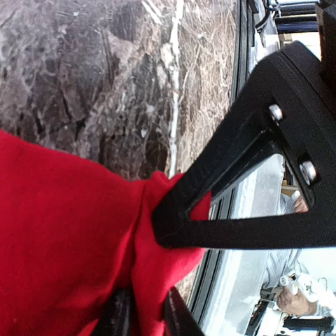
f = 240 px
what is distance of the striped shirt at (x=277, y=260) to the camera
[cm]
Close to 75.3 centimetres.
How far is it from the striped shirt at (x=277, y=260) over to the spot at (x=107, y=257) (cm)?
84.5 centimetres or so.
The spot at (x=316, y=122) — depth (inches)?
2.3 inches.
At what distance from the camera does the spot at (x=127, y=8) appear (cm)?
Roughly 8.6 centimetres from the viewpoint.
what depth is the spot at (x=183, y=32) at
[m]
I'd say 0.128 metres.
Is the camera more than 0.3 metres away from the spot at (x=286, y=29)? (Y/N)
Y
